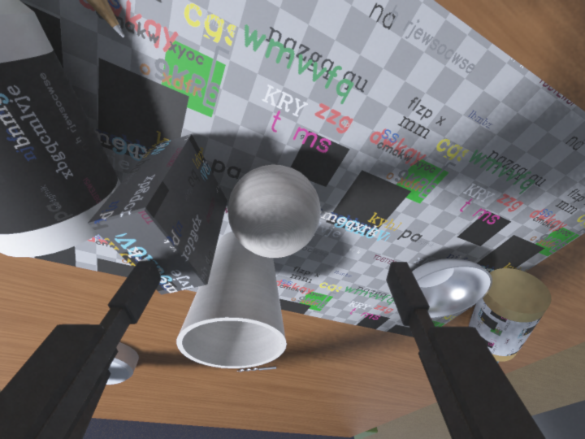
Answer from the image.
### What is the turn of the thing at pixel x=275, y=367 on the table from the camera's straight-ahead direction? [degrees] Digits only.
89

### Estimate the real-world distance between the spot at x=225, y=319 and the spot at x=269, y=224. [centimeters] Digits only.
5.7

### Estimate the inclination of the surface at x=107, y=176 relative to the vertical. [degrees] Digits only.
6

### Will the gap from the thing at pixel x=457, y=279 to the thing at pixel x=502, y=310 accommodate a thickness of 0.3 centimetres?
Yes.

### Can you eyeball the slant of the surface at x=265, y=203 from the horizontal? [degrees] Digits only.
49

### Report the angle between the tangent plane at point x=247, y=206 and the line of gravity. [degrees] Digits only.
40

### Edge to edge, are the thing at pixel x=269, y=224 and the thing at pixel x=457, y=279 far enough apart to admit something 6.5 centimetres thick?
Yes.

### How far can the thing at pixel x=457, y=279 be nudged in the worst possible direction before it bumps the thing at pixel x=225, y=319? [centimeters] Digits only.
11.3

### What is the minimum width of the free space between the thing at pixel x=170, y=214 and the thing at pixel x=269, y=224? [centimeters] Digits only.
0.8

